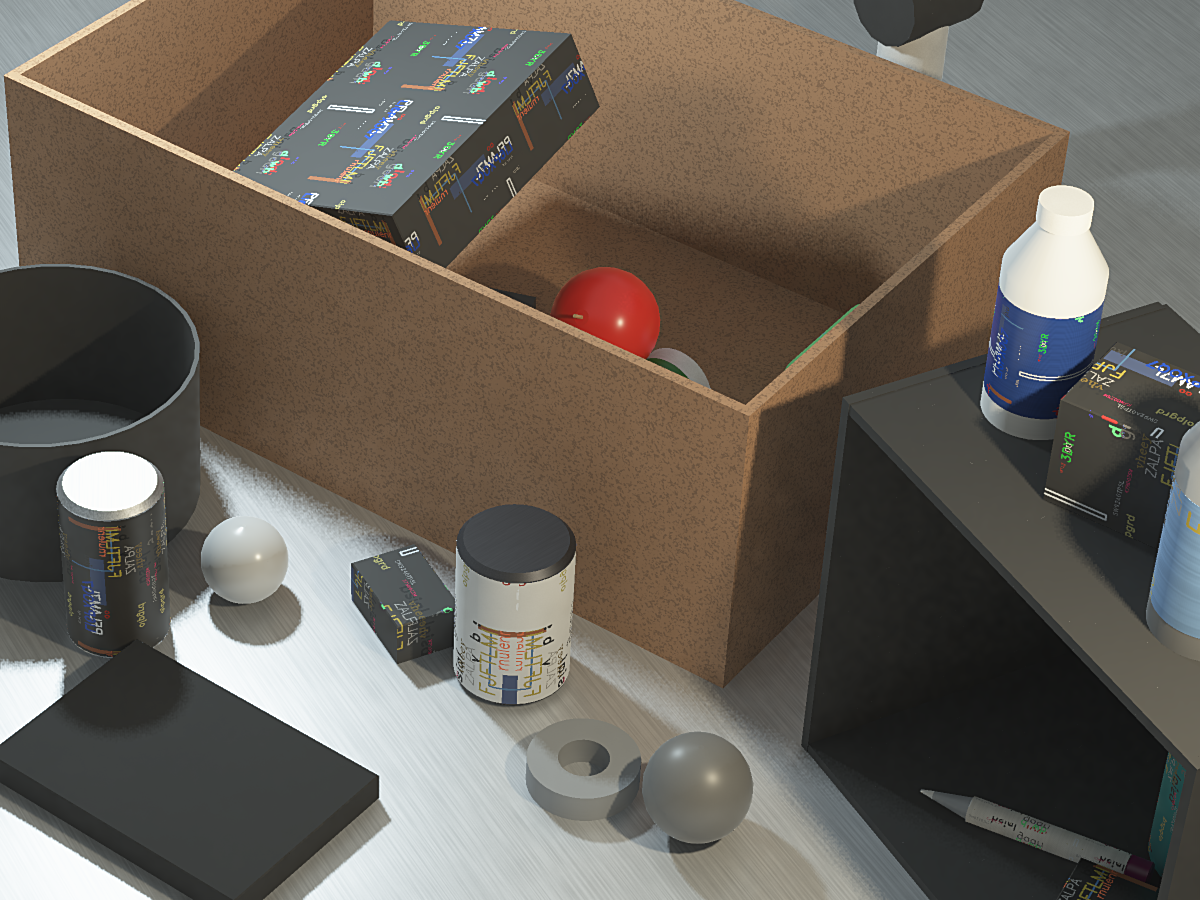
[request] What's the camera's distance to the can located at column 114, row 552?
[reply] Approx. 1.95 m
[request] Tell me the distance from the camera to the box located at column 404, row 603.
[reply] Approx. 2.02 m
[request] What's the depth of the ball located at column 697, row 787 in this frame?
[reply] Approx. 1.87 m
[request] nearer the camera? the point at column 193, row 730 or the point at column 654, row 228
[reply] The point at column 193, row 730
